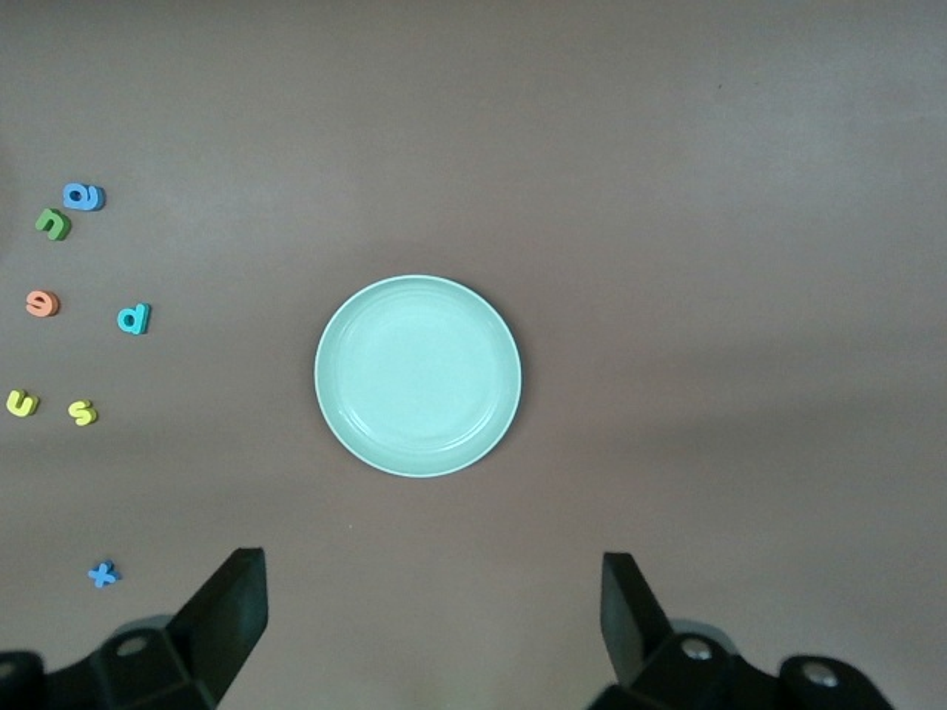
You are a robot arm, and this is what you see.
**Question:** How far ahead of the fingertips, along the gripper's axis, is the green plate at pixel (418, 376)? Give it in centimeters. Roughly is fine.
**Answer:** Roughly 41 centimeters.

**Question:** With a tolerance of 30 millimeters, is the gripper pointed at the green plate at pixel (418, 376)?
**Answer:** No.

